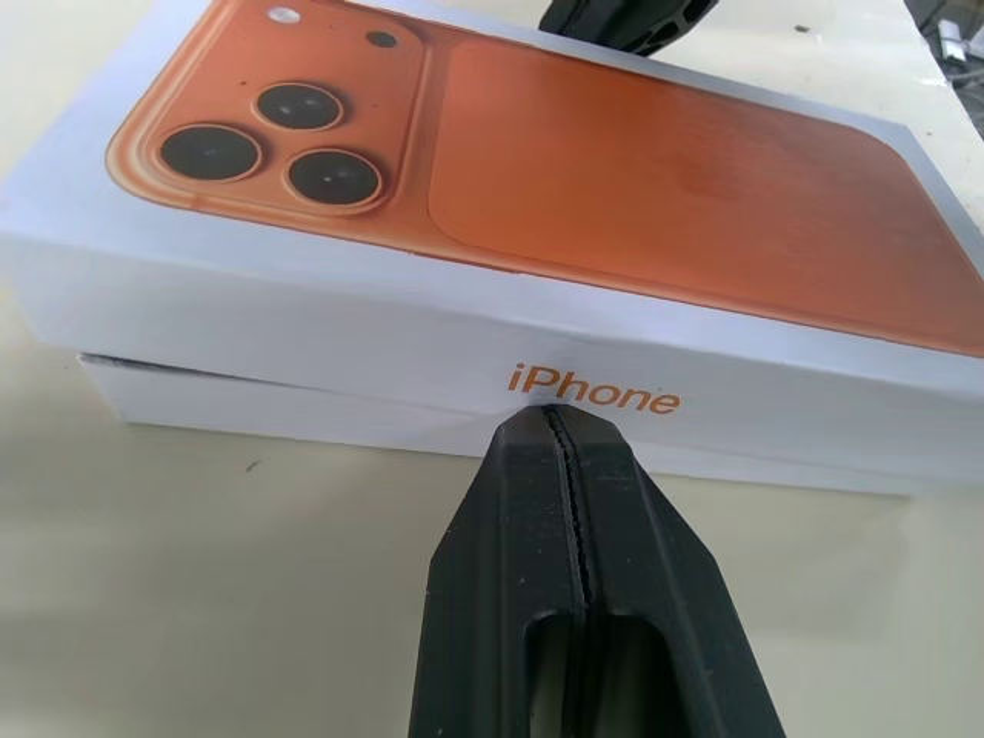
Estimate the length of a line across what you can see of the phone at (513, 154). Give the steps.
Actual size: about 15.6 cm
Edge pixels: (154, 84), (957, 242)
Size in the image = sqrt((957 - 154)^2 + (242 - 84)^2) = 818 px
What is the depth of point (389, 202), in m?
0.091
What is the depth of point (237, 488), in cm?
10.5
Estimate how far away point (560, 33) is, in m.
0.156
